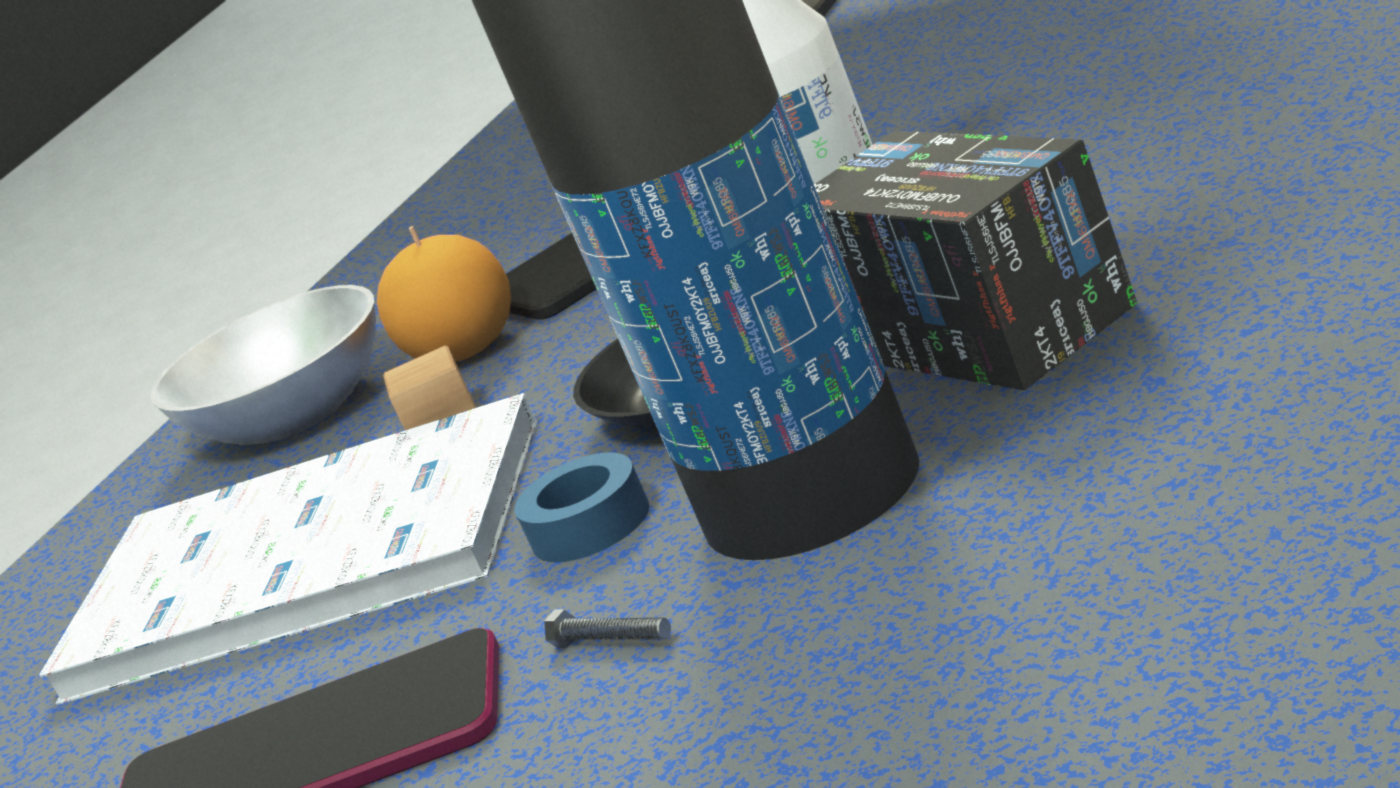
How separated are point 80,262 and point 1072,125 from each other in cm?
358.7

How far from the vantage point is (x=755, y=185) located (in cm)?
82.2

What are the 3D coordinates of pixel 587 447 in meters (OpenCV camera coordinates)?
(-0.049, 0.023, 1.029)

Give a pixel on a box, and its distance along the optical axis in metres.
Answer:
(977, 252), 0.896 metres

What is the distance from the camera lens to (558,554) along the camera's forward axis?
93.8 centimetres

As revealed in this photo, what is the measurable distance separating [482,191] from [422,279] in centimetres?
28.3

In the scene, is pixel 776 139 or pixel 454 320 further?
pixel 454 320

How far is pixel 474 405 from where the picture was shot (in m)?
1.105

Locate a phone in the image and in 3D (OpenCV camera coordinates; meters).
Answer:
(344, 726), at (-0.130, 0.122, 0.868)

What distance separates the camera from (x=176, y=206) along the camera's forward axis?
4.574m

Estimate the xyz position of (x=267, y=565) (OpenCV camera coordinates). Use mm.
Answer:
(-184, 73, 1005)

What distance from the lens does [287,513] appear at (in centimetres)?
104.8

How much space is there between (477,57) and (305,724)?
12.912 ft

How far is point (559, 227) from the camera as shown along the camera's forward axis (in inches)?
51.50

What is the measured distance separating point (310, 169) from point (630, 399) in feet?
11.468

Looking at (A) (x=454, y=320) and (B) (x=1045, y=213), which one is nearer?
(B) (x=1045, y=213)

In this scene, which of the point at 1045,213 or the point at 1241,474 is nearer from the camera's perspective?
the point at 1241,474

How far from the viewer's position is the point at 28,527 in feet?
10.844

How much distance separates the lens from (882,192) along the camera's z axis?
951mm
